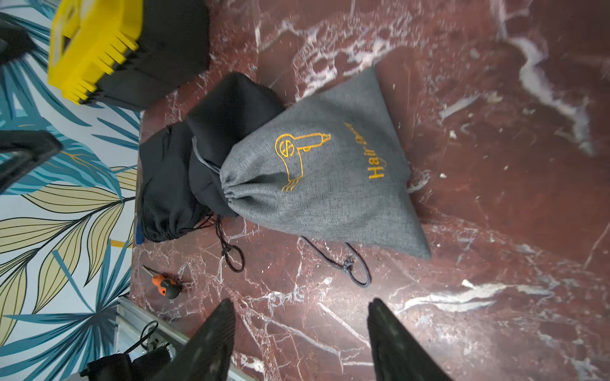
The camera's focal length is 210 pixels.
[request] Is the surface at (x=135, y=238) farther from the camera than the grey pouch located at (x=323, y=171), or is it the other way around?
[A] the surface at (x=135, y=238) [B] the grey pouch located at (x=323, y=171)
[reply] A
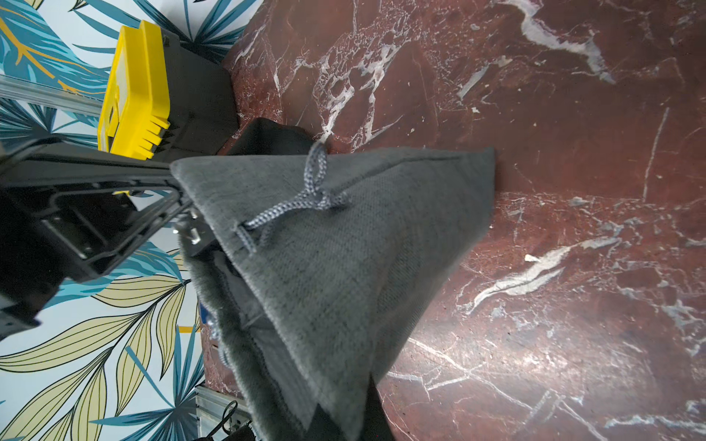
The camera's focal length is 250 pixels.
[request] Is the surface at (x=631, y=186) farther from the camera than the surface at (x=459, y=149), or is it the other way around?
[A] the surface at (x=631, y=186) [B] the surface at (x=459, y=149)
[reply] B
